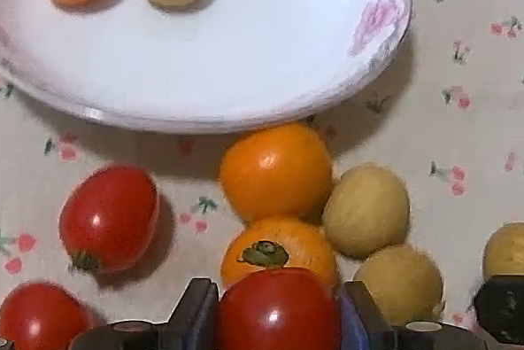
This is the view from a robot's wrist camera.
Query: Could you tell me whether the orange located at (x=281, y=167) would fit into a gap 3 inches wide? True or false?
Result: True.
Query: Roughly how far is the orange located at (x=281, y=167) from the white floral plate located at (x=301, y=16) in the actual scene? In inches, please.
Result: Close to 4.0 inches.
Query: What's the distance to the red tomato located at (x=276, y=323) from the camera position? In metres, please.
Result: Its depth is about 0.138 metres.
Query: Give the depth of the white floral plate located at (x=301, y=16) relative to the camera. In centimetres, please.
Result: It's about 28.5 centimetres away.
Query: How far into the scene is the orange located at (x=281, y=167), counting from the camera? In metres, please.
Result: 0.204 metres.
